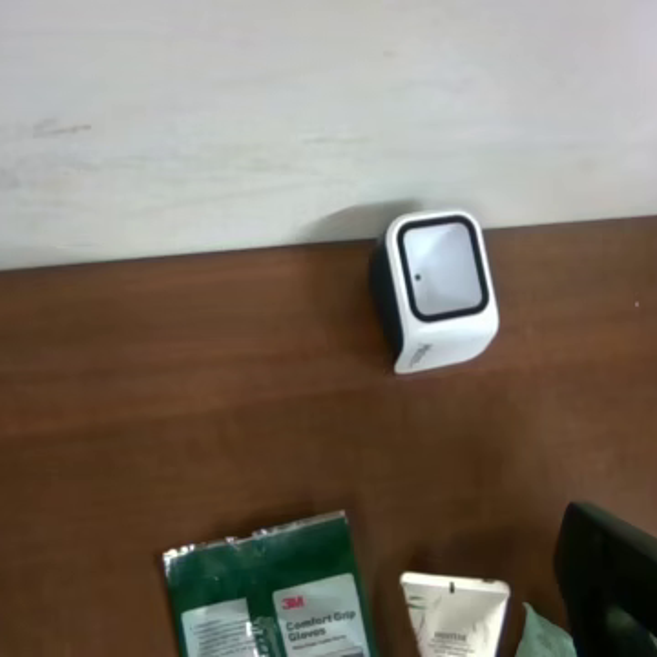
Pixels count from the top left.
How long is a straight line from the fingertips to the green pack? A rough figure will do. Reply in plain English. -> About 38 cm.
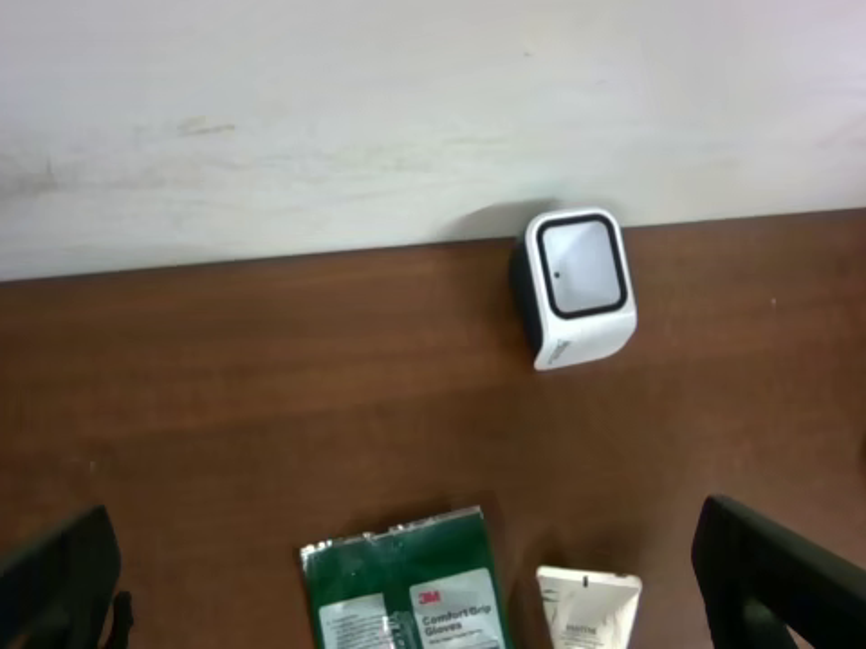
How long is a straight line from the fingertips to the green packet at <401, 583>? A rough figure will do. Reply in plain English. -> About 38 cm.
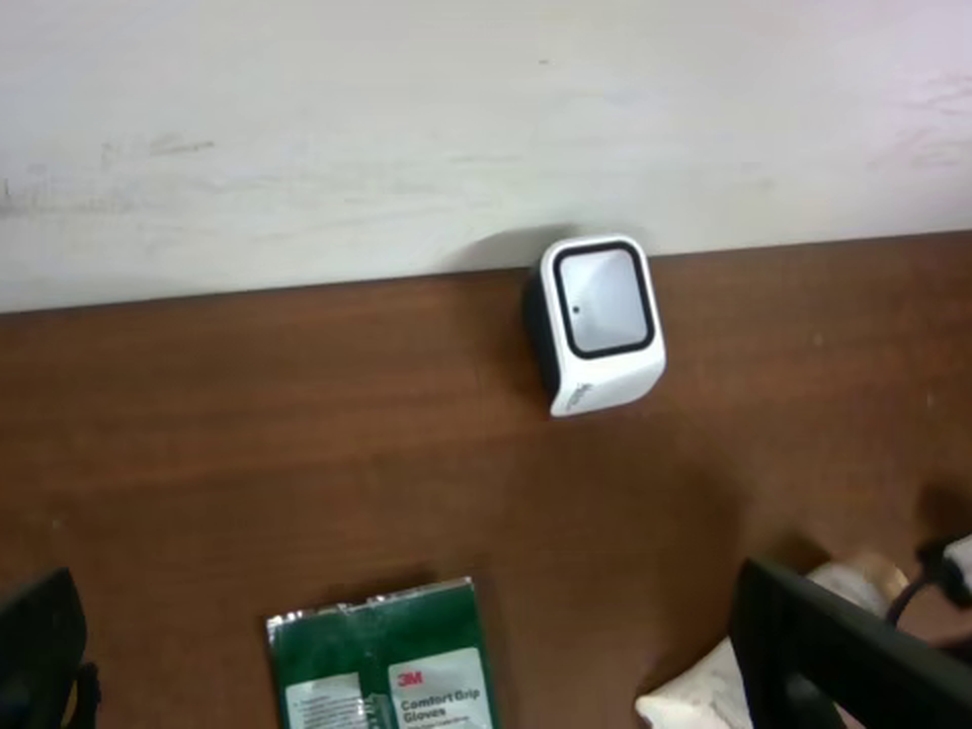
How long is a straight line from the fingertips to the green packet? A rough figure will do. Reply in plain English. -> About 38 cm.
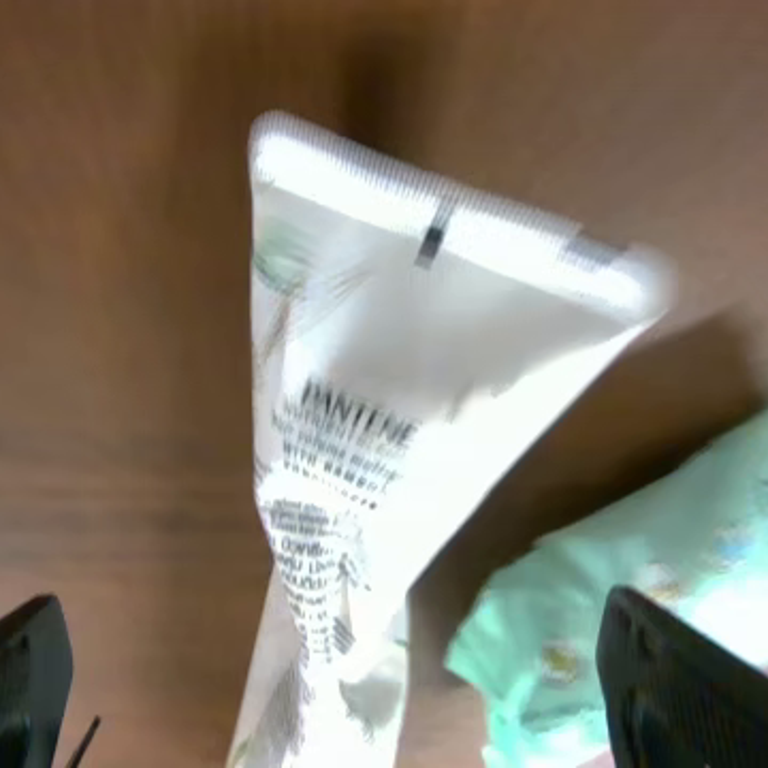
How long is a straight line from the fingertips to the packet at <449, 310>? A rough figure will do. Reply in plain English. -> About 6 cm.
